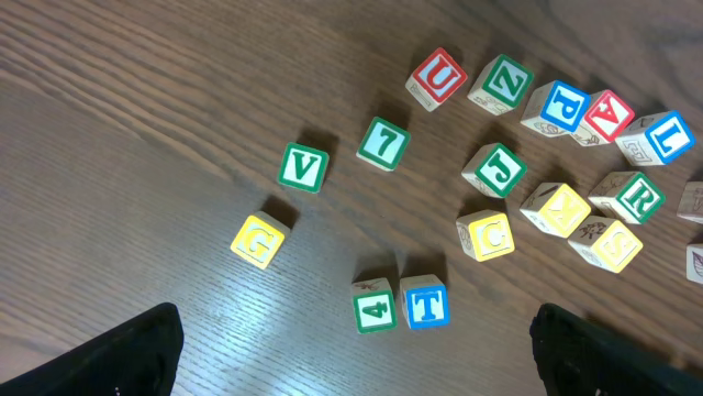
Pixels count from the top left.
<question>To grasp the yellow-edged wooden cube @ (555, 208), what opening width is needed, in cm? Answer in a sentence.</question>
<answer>The yellow-edged wooden cube @ (555, 208) measures 4.0 centimetres across.</answer>
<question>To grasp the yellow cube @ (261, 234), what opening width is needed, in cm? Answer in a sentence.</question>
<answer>The yellow cube @ (261, 234) measures 3.0 centimetres across.</answer>
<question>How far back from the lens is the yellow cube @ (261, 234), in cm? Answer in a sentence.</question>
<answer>The z-distance from the camera to the yellow cube @ (261, 234) is 25.7 centimetres.</answer>
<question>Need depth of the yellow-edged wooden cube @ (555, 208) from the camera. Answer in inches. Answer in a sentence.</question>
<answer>The range from the camera to the yellow-edged wooden cube @ (555, 208) is 10.4 inches.</answer>
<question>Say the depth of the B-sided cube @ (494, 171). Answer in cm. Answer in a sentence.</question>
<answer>The z-distance from the camera to the B-sided cube @ (494, 171) is 26.0 centimetres.</answer>
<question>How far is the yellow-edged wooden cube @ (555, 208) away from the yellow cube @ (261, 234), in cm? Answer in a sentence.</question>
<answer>In the real scene, the yellow-edged wooden cube @ (555, 208) and the yellow cube @ (261, 234) are separated by 21.6 centimetres, point to point.</answer>
